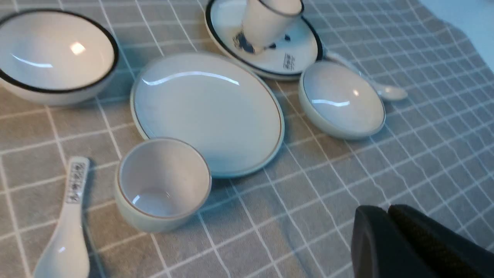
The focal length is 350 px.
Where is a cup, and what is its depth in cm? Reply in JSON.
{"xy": [163, 175], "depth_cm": 32.0}
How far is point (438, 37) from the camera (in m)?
0.774
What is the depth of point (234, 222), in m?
0.350
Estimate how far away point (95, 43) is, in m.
0.361
